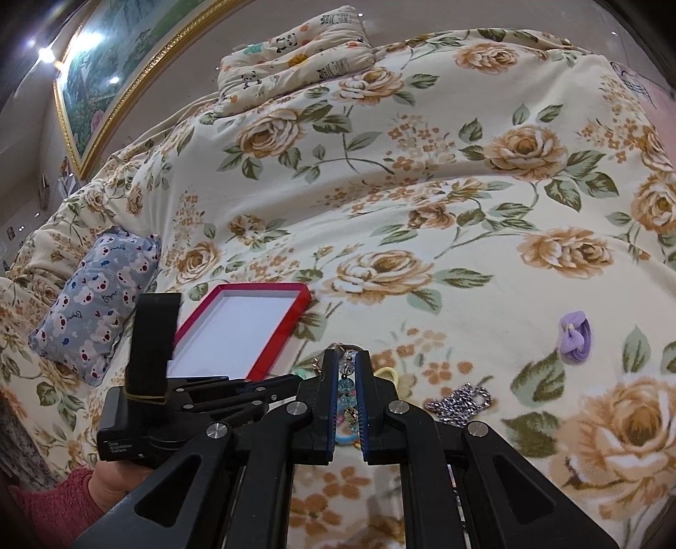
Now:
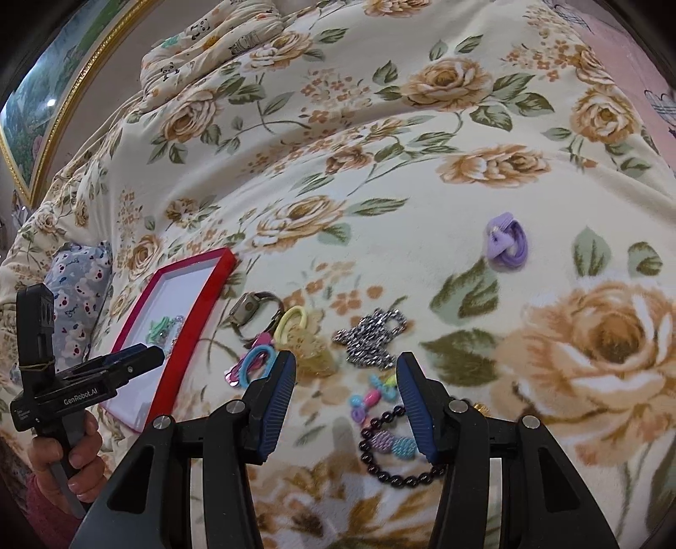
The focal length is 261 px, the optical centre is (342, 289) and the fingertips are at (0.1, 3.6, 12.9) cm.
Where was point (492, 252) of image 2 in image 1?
[566, 347]
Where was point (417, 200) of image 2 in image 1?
[501, 279]
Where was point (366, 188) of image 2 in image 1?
[452, 254]
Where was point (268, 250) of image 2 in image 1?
[351, 299]
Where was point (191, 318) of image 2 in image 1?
[266, 351]
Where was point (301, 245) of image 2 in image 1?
[389, 302]
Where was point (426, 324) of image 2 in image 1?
[507, 403]
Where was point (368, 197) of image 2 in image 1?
[455, 265]
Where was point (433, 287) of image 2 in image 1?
[513, 371]
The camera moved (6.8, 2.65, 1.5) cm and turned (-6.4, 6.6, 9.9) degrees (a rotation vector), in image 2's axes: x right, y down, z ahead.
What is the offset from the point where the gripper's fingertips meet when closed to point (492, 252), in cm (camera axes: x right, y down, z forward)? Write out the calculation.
Same point in image 1: (566, 347)
Lens distortion: too large to triangulate
Estimated depth: about 17.2 cm
Right of the camera: about 11.3 cm
Down from the camera: about -2.8 cm
From the fingertips = (right, down, depth) - fingertips = (11.3, -2.8, 17.2) - (0.1, 3.6, 12.9) = (11.2, -6.4, 4.3) cm
Would the fingertips close on that exact spot? no
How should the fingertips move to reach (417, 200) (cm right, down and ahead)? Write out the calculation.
Same point in image 1: (501, 279)
Lens distortion: too large to triangulate
Estimated depth: about 27.2 cm
Right of the camera: about 8.4 cm
Down from the camera: about -10.0 cm
From the fingertips = (right, down, depth) - fingertips = (8.4, -10.0, 27.2) - (0.1, 3.6, 12.9) = (8.3, -13.6, 14.3) cm
Would the fingertips close on that exact spot? no
